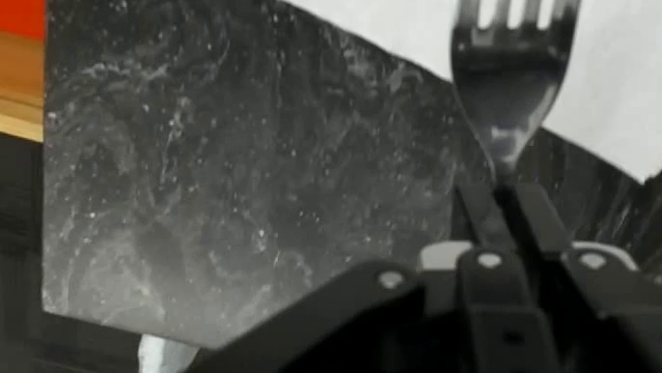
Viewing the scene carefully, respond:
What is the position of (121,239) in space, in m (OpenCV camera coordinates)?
(-0.104, 0.026, 0.360)

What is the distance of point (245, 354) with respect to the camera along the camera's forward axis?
4.01 inches

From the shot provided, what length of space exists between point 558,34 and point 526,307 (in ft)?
0.29

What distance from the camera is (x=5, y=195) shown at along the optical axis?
1.63 metres

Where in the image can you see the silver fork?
(510, 66)

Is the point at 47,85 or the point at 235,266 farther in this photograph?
the point at 235,266

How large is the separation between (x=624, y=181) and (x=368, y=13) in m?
0.14

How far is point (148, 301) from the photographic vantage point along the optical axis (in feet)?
1.26

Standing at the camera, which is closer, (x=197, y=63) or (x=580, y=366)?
(x=580, y=366)

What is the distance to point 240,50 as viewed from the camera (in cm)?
28.7

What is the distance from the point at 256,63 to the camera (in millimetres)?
289

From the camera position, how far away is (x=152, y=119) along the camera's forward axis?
31.3 cm

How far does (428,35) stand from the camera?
0.27 meters

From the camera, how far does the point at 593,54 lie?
0.27m

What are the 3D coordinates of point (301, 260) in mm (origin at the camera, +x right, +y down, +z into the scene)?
(-14, 36, 354)

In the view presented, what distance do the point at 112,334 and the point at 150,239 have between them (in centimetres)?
162.5

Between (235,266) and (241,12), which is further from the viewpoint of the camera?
(235,266)
